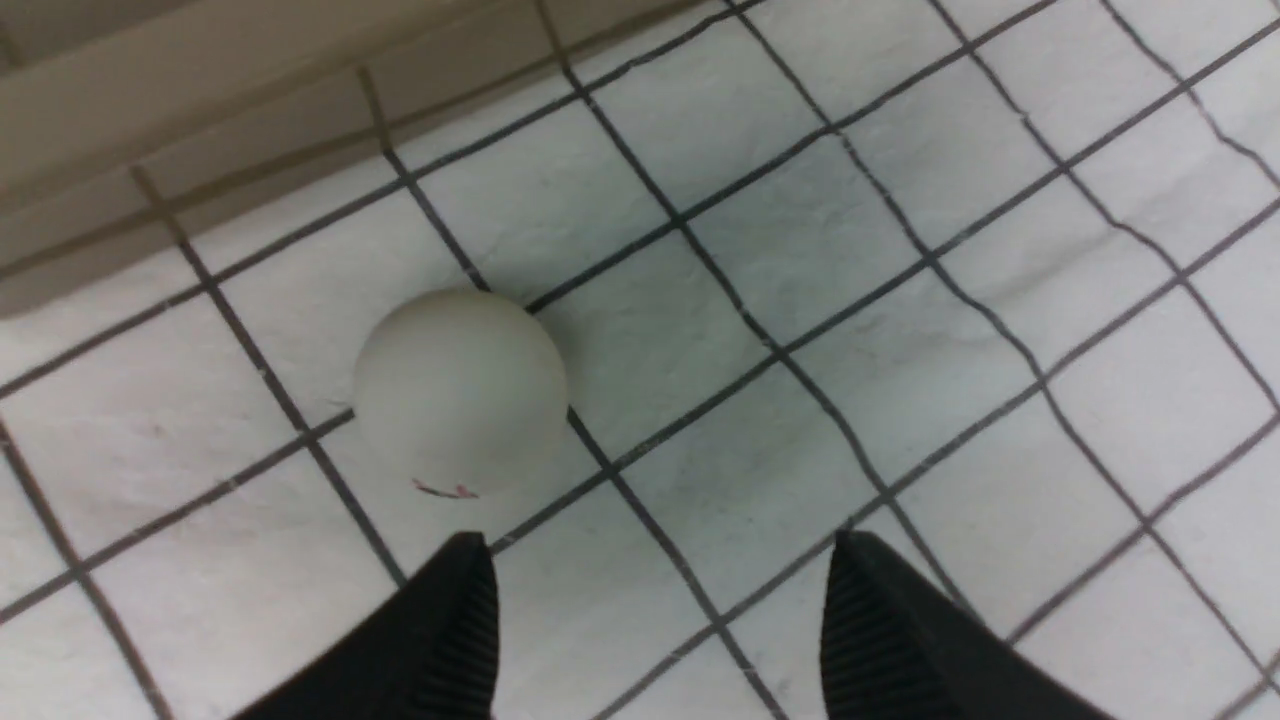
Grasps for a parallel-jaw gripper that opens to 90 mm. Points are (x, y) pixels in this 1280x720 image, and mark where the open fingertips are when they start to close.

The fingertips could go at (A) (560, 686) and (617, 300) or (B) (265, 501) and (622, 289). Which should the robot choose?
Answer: B

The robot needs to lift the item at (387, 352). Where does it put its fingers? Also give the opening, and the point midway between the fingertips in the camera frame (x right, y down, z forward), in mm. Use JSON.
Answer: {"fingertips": [[305, 426], [614, 384]], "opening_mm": 63, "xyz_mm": [-37, 7, 187]}

